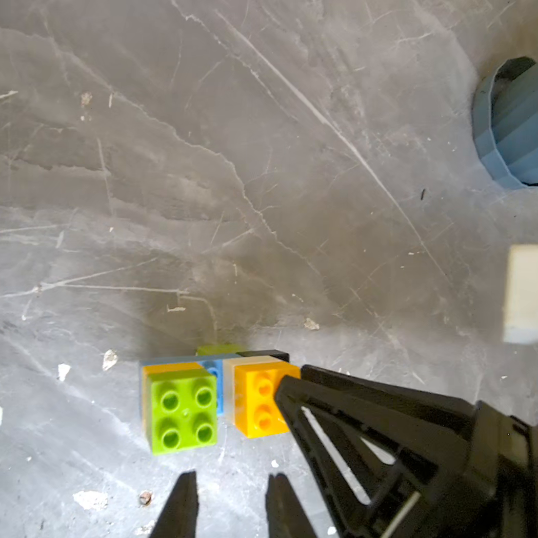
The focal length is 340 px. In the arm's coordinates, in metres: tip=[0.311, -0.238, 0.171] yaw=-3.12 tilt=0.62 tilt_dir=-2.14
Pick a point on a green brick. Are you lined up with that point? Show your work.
Green brick: at (178, 394)
Where the gripper would land if lowered straight down: (178, 427)
Error right in the image ≈ 0.000 m
Error up in the image ≈ 0.013 m
Image right, in the arm's axes = (cos(yaw), sin(yaw)) = (cos(-3.12), sin(-3.12)) = (-1.000, -0.022)
Image up, in the arm's axes = (-sin(yaw), cos(yaw)) = (0.022, -1.000)
Move = error right × image right + error up × image up = 0.000 × (-1.000, -0.022) + 0.013 × (0.022, -1.000) = (0.000, -0.013) m
Goal = tip + move = (0.311, -0.238) + (0.000, -0.013) = (0.311, -0.251) m
Length of the move = √(0.000² + (-0.013)²) = 0.013 m
Lined up (within 0.02 m)? 0.013 < 0.02, so yes
